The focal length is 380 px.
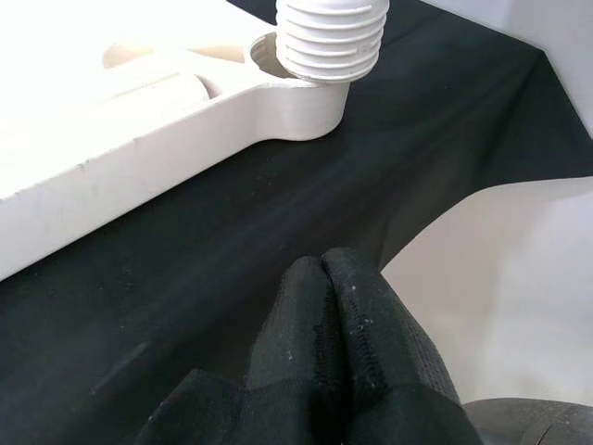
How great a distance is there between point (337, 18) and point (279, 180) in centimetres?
9.8

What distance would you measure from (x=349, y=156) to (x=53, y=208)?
17.4 centimetres

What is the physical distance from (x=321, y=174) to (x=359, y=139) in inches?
1.84

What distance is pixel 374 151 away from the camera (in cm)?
26.2

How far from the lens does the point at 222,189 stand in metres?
0.231

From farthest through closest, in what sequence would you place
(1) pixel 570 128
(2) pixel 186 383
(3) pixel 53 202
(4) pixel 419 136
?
(1) pixel 570 128 > (4) pixel 419 136 > (3) pixel 53 202 > (2) pixel 186 383

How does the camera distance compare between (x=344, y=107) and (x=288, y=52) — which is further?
(x=344, y=107)

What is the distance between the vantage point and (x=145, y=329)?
7.14 inches

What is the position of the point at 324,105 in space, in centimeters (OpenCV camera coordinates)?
(1.4, -7.4, 24.1)

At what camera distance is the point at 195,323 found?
18.7cm

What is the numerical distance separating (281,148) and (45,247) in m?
0.147

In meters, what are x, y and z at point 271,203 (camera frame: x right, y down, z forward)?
(-0.018, -0.011, 0.228)

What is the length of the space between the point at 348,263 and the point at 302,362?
2.9cm

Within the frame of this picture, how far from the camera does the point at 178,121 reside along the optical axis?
0.196 meters

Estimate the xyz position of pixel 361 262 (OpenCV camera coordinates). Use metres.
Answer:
(0.013, 0.009, 0.085)

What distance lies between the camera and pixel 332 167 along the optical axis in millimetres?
250

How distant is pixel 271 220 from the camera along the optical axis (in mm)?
220

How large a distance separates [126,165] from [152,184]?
2.3 cm

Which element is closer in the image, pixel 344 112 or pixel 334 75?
pixel 334 75

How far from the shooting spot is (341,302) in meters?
0.074

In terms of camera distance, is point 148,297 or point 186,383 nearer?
point 186,383

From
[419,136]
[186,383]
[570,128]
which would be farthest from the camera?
[570,128]

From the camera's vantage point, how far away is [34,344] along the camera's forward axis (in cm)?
17.5
